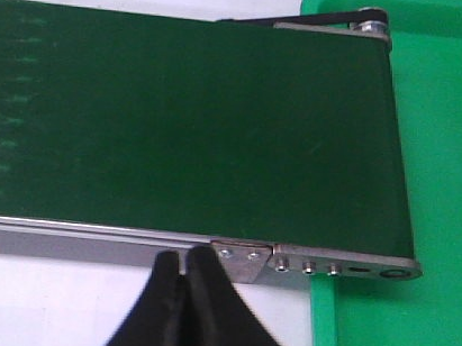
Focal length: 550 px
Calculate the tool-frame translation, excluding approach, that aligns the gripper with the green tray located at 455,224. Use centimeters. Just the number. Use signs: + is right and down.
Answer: [18.3, 11.6]
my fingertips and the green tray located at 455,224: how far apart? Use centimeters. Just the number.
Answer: 32.6
